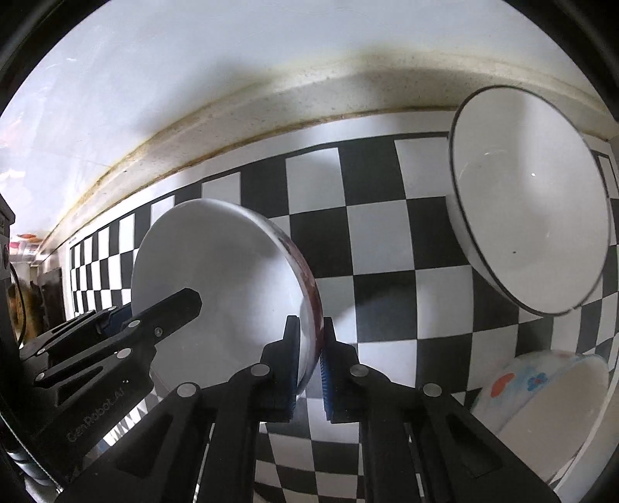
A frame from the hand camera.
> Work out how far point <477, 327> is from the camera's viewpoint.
11.1cm
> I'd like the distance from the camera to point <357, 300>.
13.3cm
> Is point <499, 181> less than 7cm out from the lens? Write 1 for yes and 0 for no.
0
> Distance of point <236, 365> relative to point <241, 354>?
0.8cm
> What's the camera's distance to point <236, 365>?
13.6cm
